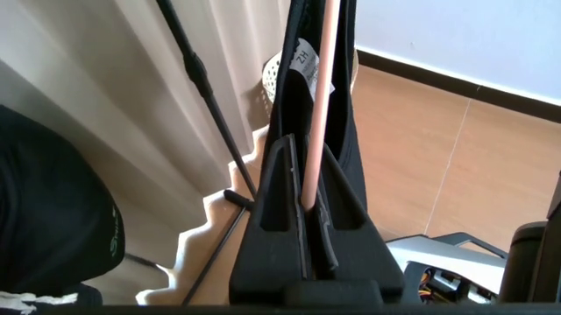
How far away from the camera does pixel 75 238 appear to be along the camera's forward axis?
1.360 ft

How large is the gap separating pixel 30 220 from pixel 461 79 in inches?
62.79

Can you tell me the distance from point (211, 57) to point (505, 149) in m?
1.234

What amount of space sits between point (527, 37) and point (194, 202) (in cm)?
140.3

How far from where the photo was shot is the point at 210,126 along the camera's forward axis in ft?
3.036

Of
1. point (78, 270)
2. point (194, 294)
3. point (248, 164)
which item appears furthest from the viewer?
point (248, 164)

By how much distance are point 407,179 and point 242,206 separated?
27.61 inches

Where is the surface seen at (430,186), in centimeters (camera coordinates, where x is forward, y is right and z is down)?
(115.9, 62.3, 12.0)

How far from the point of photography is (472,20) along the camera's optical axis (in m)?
1.149

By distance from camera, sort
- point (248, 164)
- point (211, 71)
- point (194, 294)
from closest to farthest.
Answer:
point (211, 71)
point (194, 294)
point (248, 164)

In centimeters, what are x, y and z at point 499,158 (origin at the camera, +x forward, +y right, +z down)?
(117.5, 91.8, 0.6)

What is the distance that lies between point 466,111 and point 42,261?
1562mm

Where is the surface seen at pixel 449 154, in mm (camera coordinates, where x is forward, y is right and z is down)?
(1222, 737, -12)

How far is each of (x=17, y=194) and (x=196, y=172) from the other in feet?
2.016

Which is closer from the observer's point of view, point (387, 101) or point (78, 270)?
point (78, 270)

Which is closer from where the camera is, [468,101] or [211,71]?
[211,71]

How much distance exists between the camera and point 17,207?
37.3 centimetres

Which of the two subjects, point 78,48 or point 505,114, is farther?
point 505,114

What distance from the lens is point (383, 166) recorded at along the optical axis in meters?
1.243

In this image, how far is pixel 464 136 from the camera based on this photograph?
1259mm

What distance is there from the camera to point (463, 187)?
1.135 meters

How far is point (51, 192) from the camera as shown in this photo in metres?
0.424

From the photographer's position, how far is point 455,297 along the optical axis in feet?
2.655
